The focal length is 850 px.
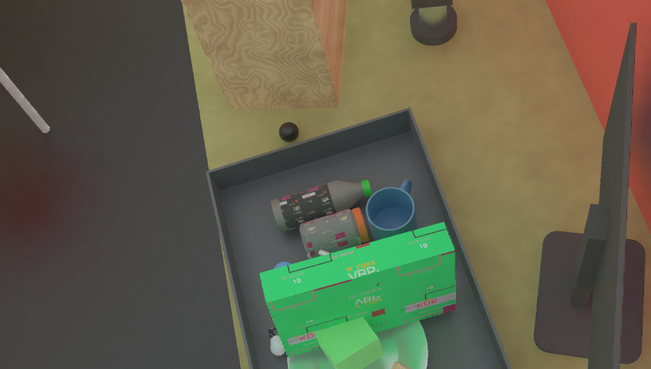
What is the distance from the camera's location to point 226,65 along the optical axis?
5.262 ft

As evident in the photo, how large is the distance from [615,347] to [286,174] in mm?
803

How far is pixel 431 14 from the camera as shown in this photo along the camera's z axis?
1678 millimetres

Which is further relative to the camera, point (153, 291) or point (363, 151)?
point (153, 291)

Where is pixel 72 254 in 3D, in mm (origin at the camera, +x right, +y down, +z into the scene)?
(-773, 212, 2600)

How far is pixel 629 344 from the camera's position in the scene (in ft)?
4.52

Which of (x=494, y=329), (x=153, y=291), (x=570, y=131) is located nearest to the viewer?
(x=494, y=329)

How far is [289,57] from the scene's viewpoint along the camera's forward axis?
5.133 ft

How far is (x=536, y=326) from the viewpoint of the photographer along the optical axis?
141.6 cm

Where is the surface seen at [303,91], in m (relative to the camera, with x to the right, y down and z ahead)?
(-0.043, -0.182, 1.658)

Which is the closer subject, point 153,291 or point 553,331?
point 553,331

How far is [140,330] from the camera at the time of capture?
2442 millimetres

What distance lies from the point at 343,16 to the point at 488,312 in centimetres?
71.5

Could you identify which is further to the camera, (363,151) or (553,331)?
(363,151)

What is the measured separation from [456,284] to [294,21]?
53.5 centimetres

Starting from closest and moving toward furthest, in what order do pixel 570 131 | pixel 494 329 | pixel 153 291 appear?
pixel 494 329 < pixel 570 131 < pixel 153 291

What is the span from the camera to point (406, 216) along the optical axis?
5.098ft

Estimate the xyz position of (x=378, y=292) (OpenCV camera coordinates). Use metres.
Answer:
(0.083, 0.168, 1.326)

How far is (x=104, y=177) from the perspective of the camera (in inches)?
106.92

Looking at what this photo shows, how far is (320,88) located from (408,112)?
18.2cm

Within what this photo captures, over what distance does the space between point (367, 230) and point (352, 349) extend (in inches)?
11.05

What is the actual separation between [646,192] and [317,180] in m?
0.59

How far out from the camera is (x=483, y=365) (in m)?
1.41
